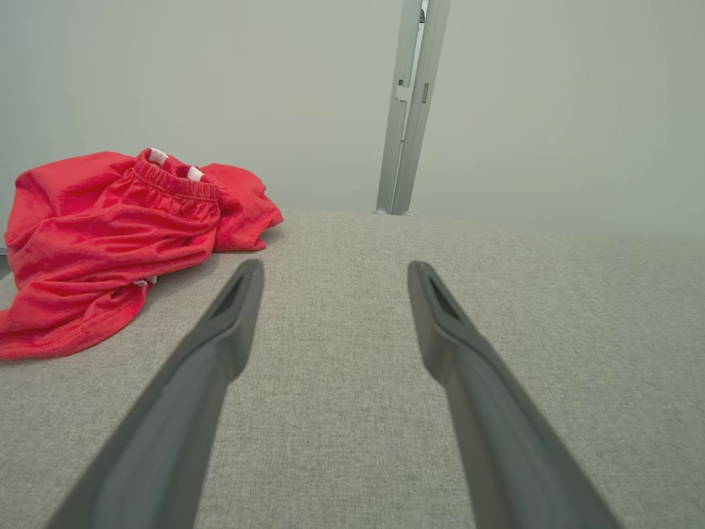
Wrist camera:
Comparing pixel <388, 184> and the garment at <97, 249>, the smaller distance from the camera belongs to the garment at <97, 249>.
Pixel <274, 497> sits 17.9 centimetres from the camera.
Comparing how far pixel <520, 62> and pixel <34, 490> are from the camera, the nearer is pixel <34, 490>.
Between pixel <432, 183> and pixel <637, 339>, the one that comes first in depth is pixel <637, 339>.
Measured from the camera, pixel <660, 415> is 24.2 centimetres away.
